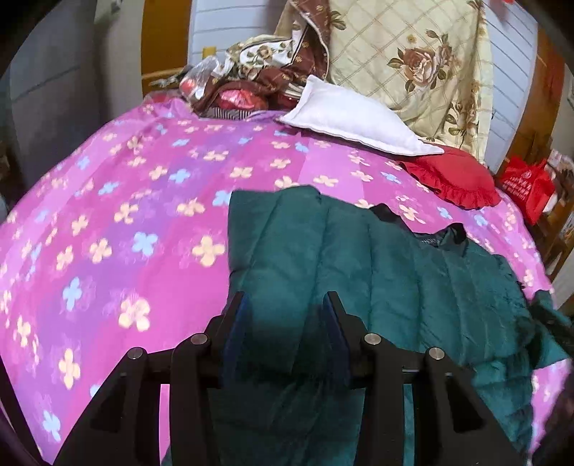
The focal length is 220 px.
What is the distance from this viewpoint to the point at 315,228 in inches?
7.99

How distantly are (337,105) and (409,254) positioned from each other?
1.591 ft

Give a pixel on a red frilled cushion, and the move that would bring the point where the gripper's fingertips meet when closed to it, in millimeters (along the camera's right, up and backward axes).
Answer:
(455, 182), offset (404, 173, -272)

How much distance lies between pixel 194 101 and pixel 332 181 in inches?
24.02

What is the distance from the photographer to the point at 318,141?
0.481 metres

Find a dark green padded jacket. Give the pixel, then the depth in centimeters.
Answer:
[394, 272], 18.0 centimeters

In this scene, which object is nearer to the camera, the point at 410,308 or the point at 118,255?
the point at 410,308

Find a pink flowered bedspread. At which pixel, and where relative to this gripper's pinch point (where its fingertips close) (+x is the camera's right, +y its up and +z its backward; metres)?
(125, 215), offset (-0.232, 0.071, -0.124)

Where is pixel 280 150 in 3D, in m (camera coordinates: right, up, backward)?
(-0.013, 0.186, -0.427)

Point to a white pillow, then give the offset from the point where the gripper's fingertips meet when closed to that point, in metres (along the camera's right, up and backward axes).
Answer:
(351, 118), offset (0.164, 0.345, -0.352)

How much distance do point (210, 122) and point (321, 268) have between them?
1.775 feet

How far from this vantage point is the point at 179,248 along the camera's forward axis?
0.759 feet

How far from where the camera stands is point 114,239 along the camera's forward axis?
0.734 ft

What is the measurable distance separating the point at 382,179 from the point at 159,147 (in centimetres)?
48.4

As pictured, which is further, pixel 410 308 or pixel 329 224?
pixel 329 224

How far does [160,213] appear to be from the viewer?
0.266 m

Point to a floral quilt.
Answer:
(412, 64)

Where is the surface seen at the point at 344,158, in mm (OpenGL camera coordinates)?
(122, 175, -441)

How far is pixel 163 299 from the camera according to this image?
18.7 centimetres

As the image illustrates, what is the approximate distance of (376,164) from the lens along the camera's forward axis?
45.3cm

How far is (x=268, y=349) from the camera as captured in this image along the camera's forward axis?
13.4cm

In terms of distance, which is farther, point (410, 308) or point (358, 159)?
point (358, 159)

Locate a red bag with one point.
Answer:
(523, 182)
